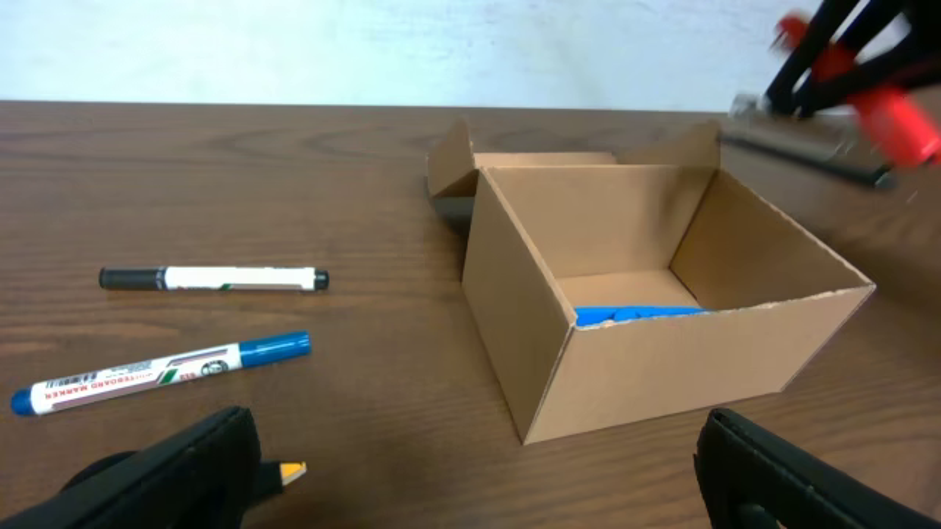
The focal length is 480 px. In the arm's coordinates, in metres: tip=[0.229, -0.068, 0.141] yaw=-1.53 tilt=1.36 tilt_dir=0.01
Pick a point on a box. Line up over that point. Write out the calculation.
Box: pixel (609, 228)
Spot straight below the gripper: below the picture
Offset right in the picture ≈ 0.120 m
Offset up in the picture ≈ 0.249 m
Picture right, in the arm's axes = (cos(yaw), sin(yaw)) = (cos(-1.53), sin(-1.53)) = (0.041, -0.999)
Picture up, in the arm's axes = (-sin(yaw), cos(yaw)) = (0.999, 0.041)
Move = offset right · picture right + offset up · picture up = 0.120 · (0.041, -0.999) + 0.249 · (0.999, 0.041) = (0.254, -0.110) m
New position = tip + move = (0.229, -0.068) + (0.254, -0.110) = (0.483, -0.178) m
Distance to move = √(0.254² + (-0.110)²) = 0.277 m
Lined up to begin with (within 0.02 m)? 0.277 ≥ 0.02, so no
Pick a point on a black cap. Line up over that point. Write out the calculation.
Black cap: pixel (133, 278)
Spot straight below the gripper: below the picture
Offset right in the picture ≈ -0.200 m
Offset up in the picture ≈ 0.178 m
Picture right, in the arm's axes = (cos(yaw), sin(yaw)) = (cos(-1.53), sin(-1.53)) = (0.041, -0.999)
Picture up, in the arm's axes = (-sin(yaw), cos(yaw)) = (0.999, 0.041)
Move = offset right · picture right + offset up · picture up = -0.200 · (0.041, -0.999) + 0.178 · (0.999, 0.041) = (0.170, 0.207) m
New position = tip + move = (0.229, -0.068) + (0.170, 0.207) = (0.399, 0.139) m
Distance to move = √(0.170² + 0.207²) = 0.268 m
Lined up to begin with (within 0.02 m)? 0.268 ≥ 0.02, so no
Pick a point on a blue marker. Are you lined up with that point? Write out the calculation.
Blue marker: pixel (53, 396)
Spot straight below the gripper: below the picture
Offset right in the picture ≈ -0.189 m
Offset up in the picture ≈ 0.090 m
Picture right, in the arm's axes = (cos(yaw), sin(yaw)) = (cos(-1.53), sin(-1.53)) = (0.041, -0.999)
Picture up, in the arm's axes = (-sin(yaw), cos(yaw)) = (0.999, 0.041)
Move = offset right · picture right + offset up · picture up = -0.189 · (0.041, -0.999) + 0.090 · (0.999, 0.041) = (0.082, 0.193) m
New position = tip + move = (0.229, -0.068) + (0.082, 0.193) = (0.311, 0.125) m
Distance to move = √(0.082² + 0.193²) = 0.210 m
Lined up (within 0.02 m)? 0.210 ≥ 0.02, so no
